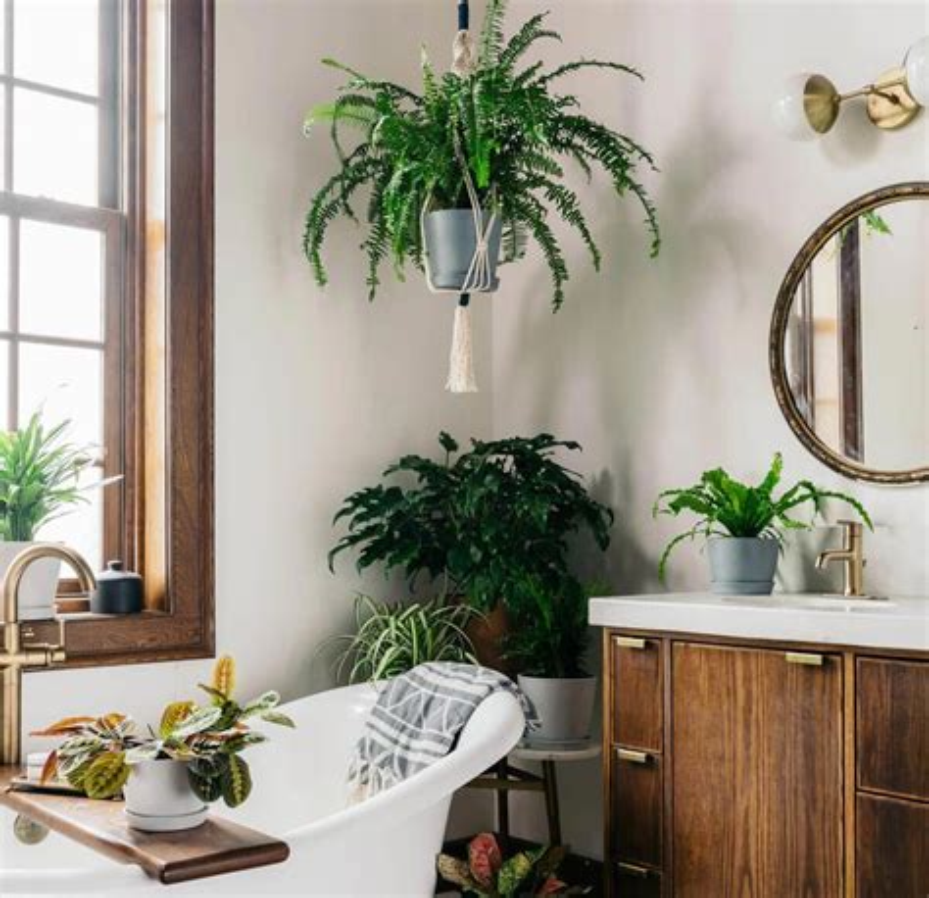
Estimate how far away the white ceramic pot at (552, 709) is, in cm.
316.0
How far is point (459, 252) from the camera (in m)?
3.123
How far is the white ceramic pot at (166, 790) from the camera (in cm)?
200.0
